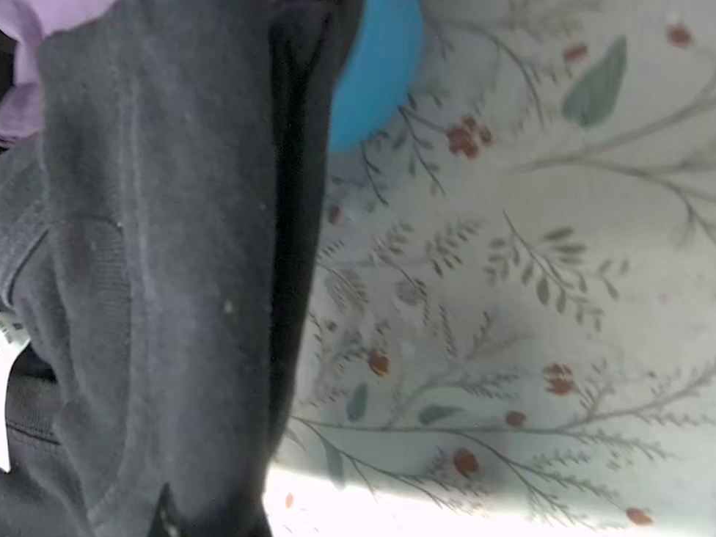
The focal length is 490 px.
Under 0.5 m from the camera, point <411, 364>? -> Yep
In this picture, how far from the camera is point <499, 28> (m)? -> 0.242 m
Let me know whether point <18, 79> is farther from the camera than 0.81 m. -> Nope
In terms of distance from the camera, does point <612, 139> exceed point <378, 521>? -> Nope
